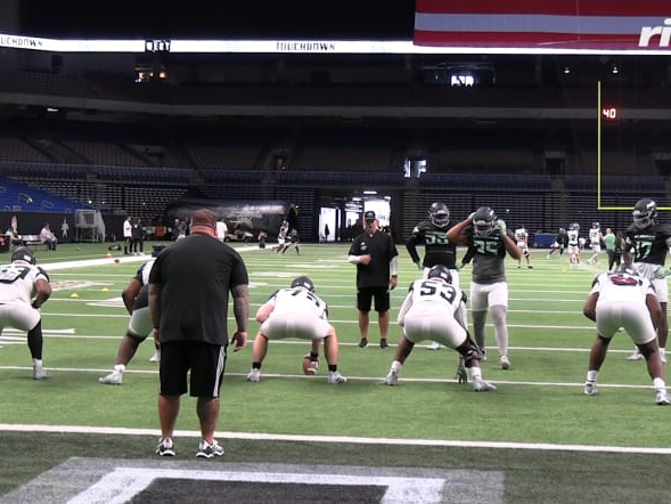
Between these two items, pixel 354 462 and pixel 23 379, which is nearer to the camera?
pixel 354 462

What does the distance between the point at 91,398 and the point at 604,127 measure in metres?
51.6

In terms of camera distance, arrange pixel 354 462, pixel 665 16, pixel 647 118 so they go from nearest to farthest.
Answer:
1. pixel 354 462
2. pixel 665 16
3. pixel 647 118

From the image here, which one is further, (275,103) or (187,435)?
(275,103)

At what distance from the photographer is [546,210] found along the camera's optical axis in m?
52.4

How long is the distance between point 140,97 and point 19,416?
50918 millimetres

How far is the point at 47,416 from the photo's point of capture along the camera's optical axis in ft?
22.5

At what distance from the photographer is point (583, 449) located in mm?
5888

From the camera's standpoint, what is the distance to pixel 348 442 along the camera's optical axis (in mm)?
6070

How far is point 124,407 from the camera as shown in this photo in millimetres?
7257

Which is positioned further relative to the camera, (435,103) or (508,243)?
(435,103)

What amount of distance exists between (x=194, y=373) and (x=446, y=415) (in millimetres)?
2372

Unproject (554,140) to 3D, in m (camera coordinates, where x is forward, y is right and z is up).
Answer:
(55.66, 13.81, 7.01)

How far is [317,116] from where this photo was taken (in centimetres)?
5602

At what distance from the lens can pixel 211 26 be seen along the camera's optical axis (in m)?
55.4

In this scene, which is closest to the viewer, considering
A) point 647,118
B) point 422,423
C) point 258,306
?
point 422,423

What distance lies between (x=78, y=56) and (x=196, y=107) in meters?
9.19

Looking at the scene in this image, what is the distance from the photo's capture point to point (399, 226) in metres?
53.0

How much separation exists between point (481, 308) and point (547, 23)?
56.1 ft

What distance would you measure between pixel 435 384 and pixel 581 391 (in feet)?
4.46

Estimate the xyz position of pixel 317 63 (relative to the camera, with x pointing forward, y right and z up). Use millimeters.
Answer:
(58135, -1207, 12459)

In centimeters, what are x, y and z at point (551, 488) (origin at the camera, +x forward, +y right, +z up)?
(494, 122, -133)

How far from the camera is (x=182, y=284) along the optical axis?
556 centimetres
